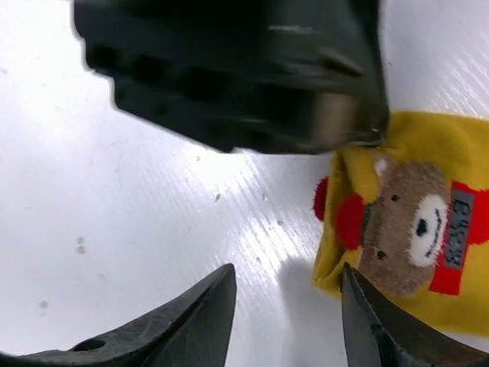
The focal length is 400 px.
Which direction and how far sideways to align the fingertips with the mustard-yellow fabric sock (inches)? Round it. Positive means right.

3

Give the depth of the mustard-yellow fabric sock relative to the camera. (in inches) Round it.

6

